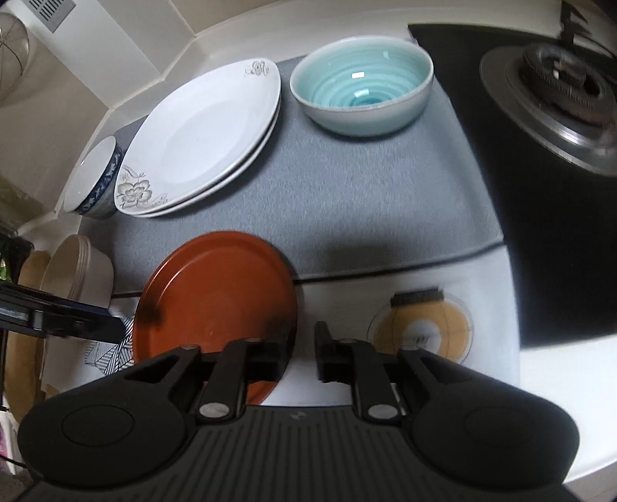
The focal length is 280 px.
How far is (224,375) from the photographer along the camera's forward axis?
2.84 inches

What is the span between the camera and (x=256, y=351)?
0.317 ft

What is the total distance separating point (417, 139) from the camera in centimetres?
20.3

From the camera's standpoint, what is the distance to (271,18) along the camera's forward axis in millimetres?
357

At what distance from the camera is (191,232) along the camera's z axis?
246 millimetres

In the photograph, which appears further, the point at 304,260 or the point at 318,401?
the point at 304,260

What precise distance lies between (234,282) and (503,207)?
0.639 feet

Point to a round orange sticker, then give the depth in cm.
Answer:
(420,328), 15.8 cm

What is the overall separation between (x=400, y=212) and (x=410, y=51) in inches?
6.12

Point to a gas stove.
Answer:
(558, 89)

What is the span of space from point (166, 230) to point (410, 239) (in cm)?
22.1

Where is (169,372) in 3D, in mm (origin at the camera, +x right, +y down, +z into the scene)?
(-36, 31, 70)

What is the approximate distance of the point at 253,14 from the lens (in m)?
0.352

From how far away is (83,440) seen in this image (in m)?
0.036

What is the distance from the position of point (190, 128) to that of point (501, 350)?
37.5 cm

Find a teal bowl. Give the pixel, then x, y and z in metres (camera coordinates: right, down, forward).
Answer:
(362, 85), at (0.060, -0.170, 0.240)

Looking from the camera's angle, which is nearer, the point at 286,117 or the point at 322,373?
the point at 322,373

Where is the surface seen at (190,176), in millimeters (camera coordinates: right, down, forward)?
(-113, -85, 272)

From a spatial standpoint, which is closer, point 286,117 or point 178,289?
point 178,289

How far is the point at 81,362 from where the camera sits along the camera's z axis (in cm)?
24.3
